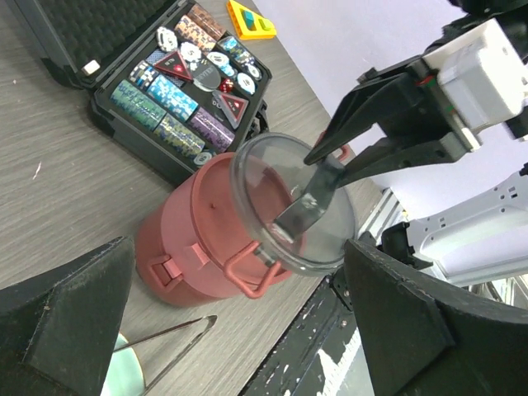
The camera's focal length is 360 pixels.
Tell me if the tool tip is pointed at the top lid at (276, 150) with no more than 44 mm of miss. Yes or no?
no

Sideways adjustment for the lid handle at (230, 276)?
left: 9 mm

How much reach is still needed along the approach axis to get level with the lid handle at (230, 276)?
58 mm

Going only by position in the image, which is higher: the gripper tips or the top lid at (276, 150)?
the top lid at (276, 150)

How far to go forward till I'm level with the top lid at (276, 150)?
162 mm

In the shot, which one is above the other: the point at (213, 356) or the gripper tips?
the gripper tips

